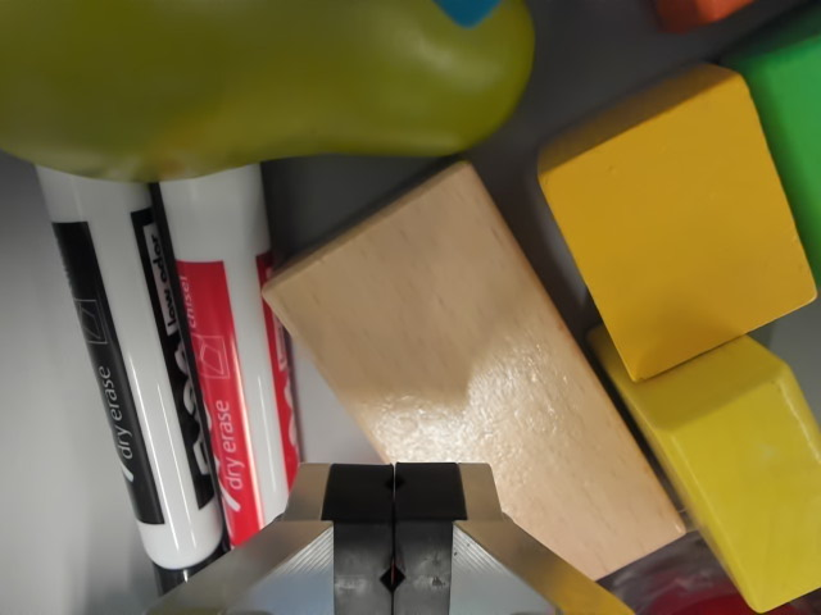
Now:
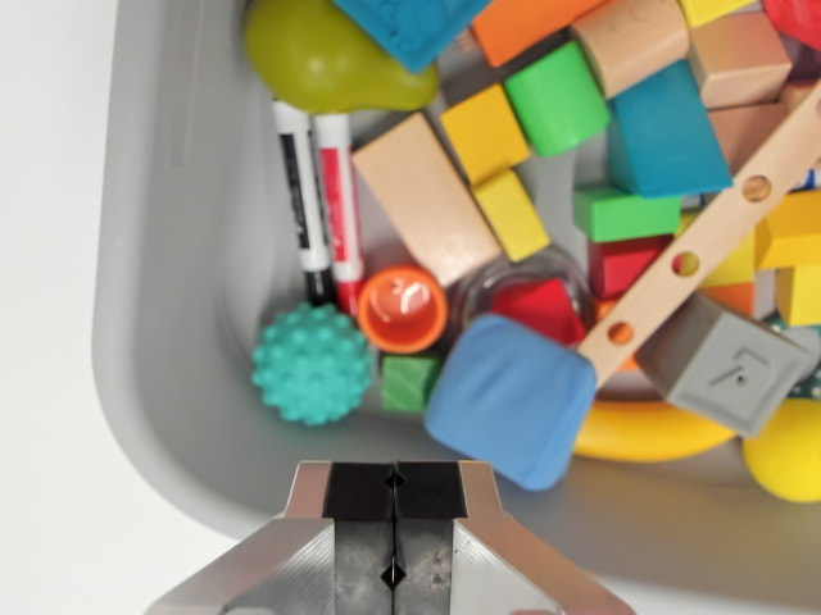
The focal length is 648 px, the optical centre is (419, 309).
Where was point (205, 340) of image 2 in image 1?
out of view
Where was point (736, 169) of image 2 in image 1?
out of view
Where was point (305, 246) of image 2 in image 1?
[152, 517]
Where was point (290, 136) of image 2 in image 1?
[84, 228]
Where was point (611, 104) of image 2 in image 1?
out of view
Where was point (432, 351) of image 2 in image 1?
out of view
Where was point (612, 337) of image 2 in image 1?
out of view
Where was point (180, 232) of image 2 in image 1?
out of view
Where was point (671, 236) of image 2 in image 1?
out of view
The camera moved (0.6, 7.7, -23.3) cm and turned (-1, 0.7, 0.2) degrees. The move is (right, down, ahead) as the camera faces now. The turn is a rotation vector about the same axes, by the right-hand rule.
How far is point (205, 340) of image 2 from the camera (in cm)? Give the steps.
In image 1: out of view, so can't triangulate
Depth by eye ≈ 35.4 cm
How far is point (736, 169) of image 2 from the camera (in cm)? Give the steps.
In image 1: out of view, so can't triangulate
Depth by eye ≈ 34.5 cm
